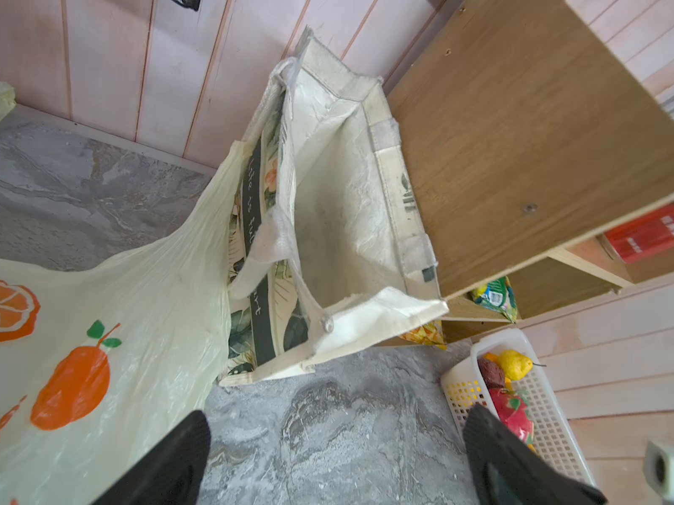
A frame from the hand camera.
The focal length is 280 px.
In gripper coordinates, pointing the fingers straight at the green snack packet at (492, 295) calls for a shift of 23 cm right and 13 cm down.
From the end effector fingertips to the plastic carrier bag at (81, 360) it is 17 cm.
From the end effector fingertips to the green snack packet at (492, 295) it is 38 cm.
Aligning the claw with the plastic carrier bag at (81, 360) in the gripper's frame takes 15 cm left and 4 cm down.
